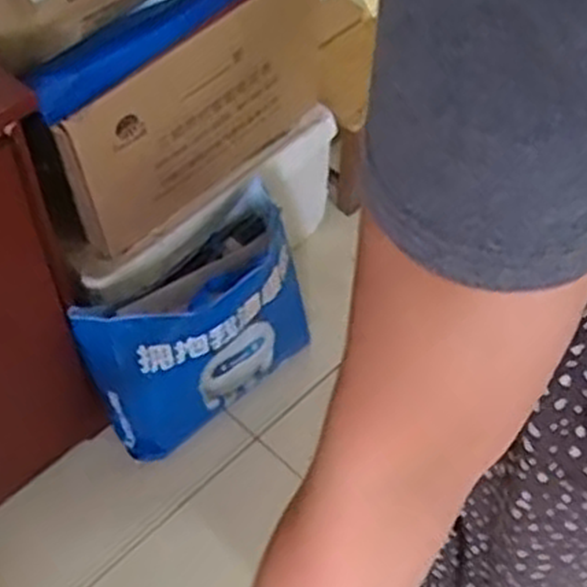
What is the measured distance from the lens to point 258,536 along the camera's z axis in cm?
142.2

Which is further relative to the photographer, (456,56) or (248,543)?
(248,543)

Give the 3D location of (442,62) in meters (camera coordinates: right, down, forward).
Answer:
(0.034, -0.053, 0.205)

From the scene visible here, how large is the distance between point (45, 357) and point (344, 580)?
38.30 inches

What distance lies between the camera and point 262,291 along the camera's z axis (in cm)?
125.9

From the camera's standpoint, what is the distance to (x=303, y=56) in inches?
54.59

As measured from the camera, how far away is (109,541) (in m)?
1.306

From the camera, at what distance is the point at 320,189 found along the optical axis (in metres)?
1.587

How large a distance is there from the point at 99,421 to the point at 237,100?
547mm

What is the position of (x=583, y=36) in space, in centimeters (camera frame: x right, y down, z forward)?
(6.0, -5.3, 18.7)

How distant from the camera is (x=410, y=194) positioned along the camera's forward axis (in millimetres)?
250

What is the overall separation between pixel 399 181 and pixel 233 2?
39.81 inches

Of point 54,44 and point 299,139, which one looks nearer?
point 54,44

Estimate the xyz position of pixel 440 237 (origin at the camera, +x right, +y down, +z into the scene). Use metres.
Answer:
(0.041, -0.015, 0.249)

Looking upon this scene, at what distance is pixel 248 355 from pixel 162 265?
188 millimetres

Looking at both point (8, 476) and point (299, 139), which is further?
point (299, 139)

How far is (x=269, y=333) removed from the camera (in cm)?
133.4

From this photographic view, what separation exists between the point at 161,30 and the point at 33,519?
731 mm

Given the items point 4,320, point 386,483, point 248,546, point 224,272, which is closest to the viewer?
point 386,483

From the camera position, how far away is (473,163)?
220 mm

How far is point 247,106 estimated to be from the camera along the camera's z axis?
4.375ft

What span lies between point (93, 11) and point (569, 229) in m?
0.939

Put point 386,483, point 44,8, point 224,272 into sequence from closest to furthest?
1. point 386,483
2. point 44,8
3. point 224,272
